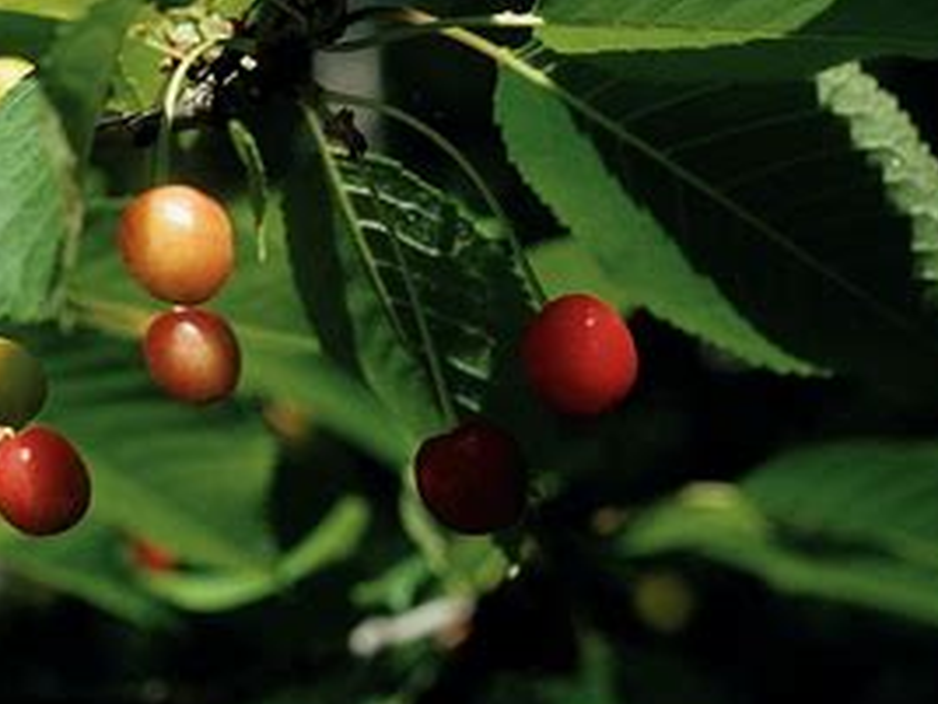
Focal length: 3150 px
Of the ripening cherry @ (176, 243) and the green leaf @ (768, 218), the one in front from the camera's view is the ripening cherry.
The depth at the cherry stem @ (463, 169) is 13.4 in.
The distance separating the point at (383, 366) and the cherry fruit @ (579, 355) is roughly 1.2 in.
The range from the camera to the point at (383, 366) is 12.8 in.
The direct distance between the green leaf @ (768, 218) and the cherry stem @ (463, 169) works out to 1.4 in.
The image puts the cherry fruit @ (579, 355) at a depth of 11.8 in.
